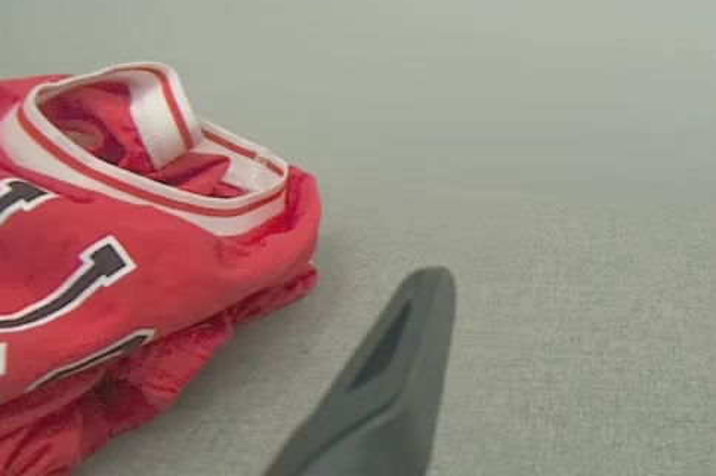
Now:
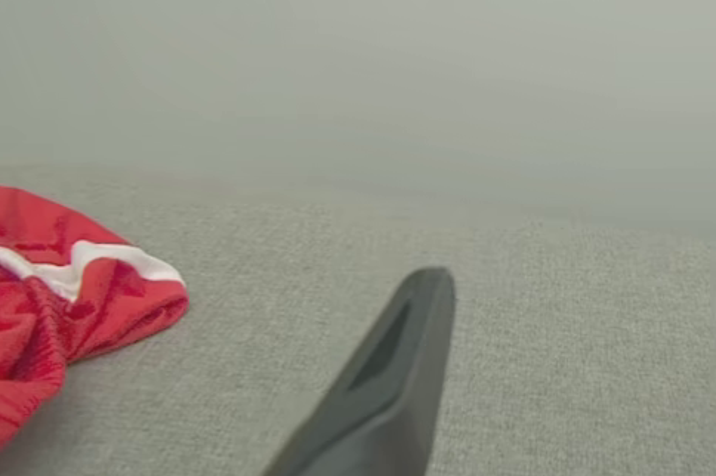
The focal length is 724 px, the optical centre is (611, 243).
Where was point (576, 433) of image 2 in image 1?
[658, 352]
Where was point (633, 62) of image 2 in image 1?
[687, 48]
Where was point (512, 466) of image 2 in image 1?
[606, 379]
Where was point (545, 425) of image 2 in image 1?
[631, 347]
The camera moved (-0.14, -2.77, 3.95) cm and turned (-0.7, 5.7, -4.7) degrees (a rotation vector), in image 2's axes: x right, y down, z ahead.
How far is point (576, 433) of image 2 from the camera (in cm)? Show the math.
In image 1: (658, 352)
Lens distortion: small
Without the rotation = (658, 352) rotated by (0.7, -5.7, 4.7) degrees = (577, 343)
Parallax in y = 343 - 433 = -90 px
Pixels from centre = 343 - 243 = 100 px
Depth = (focal length · move down - pixels from centre · move ahead) / parallax = (724 · (-2.77) - 100 · 3.95) / (-90) = (-2005.48 - 395) / (-90) = -2400.48 / (-90) = 26.7 cm
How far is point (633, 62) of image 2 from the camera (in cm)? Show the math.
In image 1: (687, 48)
Lens distortion: small
Without the rotation = (687, 48) rotated by (0.7, -5.7, 4.7) degrees = (631, 44)
Parallax in y = 44 - 62 = -18 px
Pixels from centre = 44 - 243 = -199 px
Depth = (focal length · move down - pixels from centre · move ahead) / parallax = (724 · (-2.77) - (-199) · 3.95) / (-18) = (-2005.48 - (-786.05)) / (-18) = -1219.43 / (-18) = 67.7 cm
